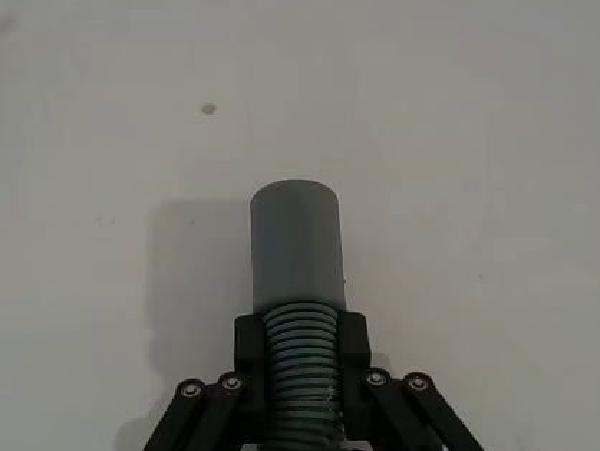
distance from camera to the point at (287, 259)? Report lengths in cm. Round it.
17

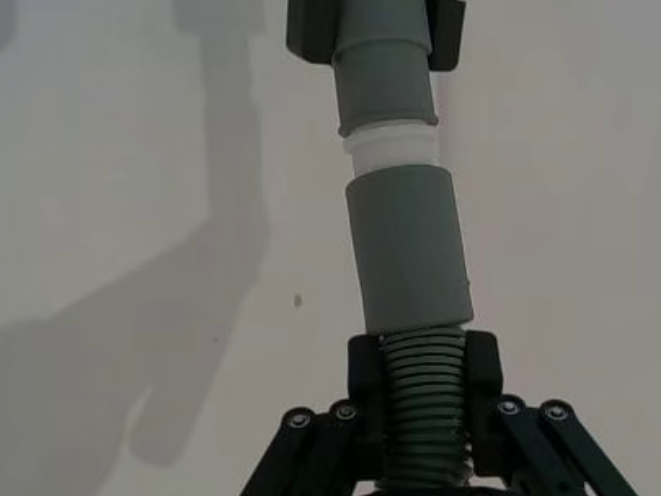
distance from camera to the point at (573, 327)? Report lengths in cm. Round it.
40

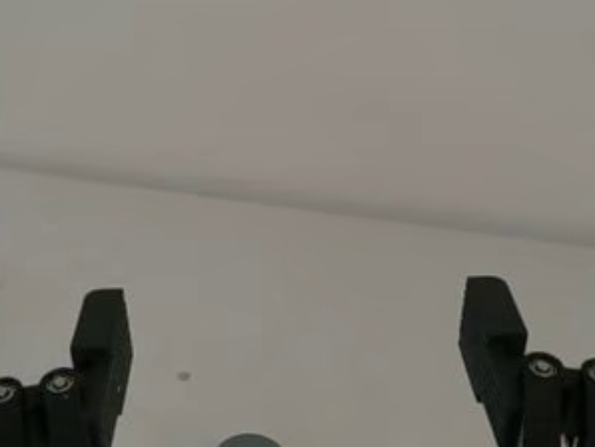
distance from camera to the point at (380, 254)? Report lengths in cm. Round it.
44

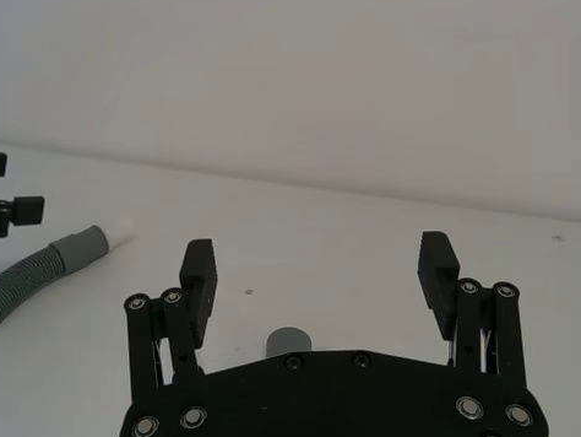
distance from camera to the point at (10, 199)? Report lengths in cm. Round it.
46

